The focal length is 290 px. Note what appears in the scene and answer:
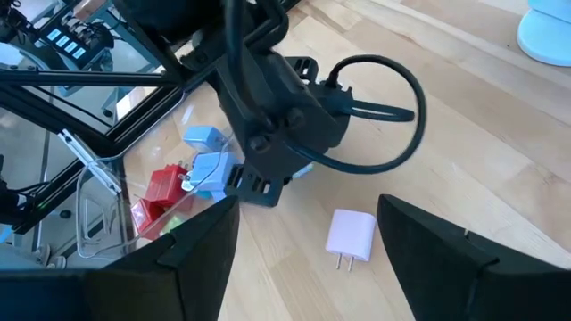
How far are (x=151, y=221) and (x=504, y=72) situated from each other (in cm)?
47.9

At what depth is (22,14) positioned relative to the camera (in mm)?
1521

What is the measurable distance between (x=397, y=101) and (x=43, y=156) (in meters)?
3.44

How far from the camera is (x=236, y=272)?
35.7 cm

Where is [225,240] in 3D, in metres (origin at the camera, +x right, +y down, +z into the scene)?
(-0.018, 0.025, 0.088)

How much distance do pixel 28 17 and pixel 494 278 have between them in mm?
2216

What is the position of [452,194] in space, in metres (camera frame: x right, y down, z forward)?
(0.169, 0.036, 0.288)

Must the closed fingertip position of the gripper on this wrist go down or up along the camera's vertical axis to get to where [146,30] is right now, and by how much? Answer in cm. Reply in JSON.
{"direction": "up", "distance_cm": 9.6}

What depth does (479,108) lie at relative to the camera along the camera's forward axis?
0.32 metres

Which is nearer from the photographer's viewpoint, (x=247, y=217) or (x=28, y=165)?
(x=247, y=217)

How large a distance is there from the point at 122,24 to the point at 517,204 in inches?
75.97

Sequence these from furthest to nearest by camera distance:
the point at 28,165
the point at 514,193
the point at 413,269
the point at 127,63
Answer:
the point at 28,165 → the point at 127,63 → the point at 514,193 → the point at 413,269

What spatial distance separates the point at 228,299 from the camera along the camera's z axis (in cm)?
34.6

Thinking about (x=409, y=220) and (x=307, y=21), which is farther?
(x=307, y=21)

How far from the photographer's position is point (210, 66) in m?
0.18

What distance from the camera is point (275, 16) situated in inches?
7.01

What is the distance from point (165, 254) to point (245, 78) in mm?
123

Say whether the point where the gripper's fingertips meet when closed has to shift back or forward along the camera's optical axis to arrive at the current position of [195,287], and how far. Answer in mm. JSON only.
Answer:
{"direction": "back", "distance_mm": 42}

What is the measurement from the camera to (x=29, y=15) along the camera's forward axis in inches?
62.90

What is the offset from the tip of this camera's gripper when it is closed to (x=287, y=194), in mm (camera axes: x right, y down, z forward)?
(-6, 28, 268)

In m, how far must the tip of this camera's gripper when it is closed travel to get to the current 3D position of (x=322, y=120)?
0.09

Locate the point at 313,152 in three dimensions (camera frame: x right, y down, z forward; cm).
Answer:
(1.9, -0.4, 18.9)

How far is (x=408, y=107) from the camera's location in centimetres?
35.7

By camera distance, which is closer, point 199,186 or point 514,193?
point 514,193

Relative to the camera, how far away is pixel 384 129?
357mm

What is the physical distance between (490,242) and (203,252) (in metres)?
0.07

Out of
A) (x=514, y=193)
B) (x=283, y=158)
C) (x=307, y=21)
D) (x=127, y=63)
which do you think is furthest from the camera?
(x=127, y=63)
